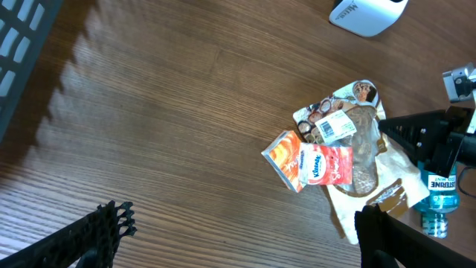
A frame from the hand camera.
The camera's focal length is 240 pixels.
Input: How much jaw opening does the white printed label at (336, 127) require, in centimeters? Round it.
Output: around 5 cm
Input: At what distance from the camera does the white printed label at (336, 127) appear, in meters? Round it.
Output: around 0.35 m
